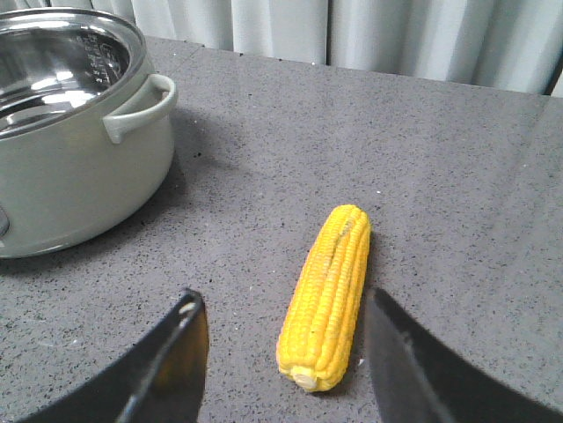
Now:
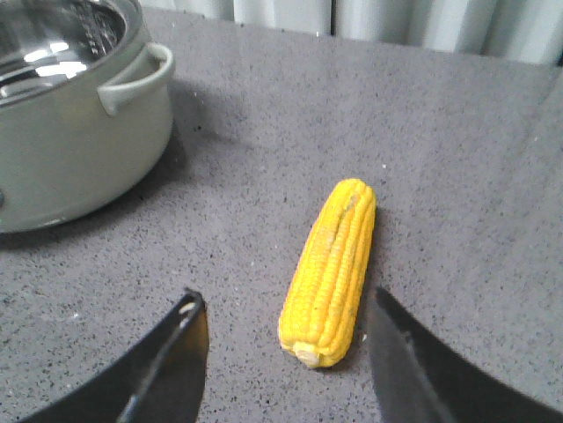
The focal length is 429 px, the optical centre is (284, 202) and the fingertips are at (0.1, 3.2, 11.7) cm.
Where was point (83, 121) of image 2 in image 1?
[88, 148]
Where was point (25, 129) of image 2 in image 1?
[31, 156]
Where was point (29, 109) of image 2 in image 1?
[36, 137]
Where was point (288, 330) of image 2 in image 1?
[286, 353]
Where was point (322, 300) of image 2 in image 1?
[319, 324]
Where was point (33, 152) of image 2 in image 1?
[39, 178]
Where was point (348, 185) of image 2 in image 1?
[344, 210]
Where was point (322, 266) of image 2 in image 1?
[318, 290]
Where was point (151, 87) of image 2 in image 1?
[155, 116]
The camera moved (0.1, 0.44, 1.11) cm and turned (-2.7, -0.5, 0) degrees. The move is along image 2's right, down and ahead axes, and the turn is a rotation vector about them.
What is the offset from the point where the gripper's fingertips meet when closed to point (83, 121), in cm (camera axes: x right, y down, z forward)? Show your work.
Same point in image 1: (88, 148)
Lens distortion: small
Corrected for the turn = (88, 148) rotated by (2.7, 0.5, 0) degrees = (91, 128)
Shift in x = 91 − 83 = 8 px, too small to triangulate
Depth ≈ 31.8 cm
Right of the camera = (x − centre x) × depth / focal length = (83 − 284) × 31.8 / 429 = -14.9 cm
Down from the camera = (y − centre y) × depth / focal length = (121 − 202) × 31.8 / 429 = -6.0 cm
Offset = (right, down, depth) − fingertips = (-14.9, -6.0, 31.8) − (0.1, 3.2, 11.7) = (-15.0, -9.2, 20.1) cm
Between the fingers? no
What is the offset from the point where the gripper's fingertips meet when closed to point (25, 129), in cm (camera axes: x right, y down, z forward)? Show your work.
Same point in image 1: (31, 156)
Lens distortion: small
Corrected for the turn = (31, 156) rotated by (2.7, 0.5, 0) degrees = (34, 136)
Shift in x = 34 − 25 = 9 px, too small to triangulate
Depth ≈ 29.6 cm
Right of the camera ≈ -17.7 cm
Down from the camera ≈ -4.9 cm
Offset = (right, down, depth) − fingertips = (-17.7, -4.9, 29.6) − (0.1, 3.2, 11.7) = (-17.8, -8.1, 17.9) cm
Between the fingers? no
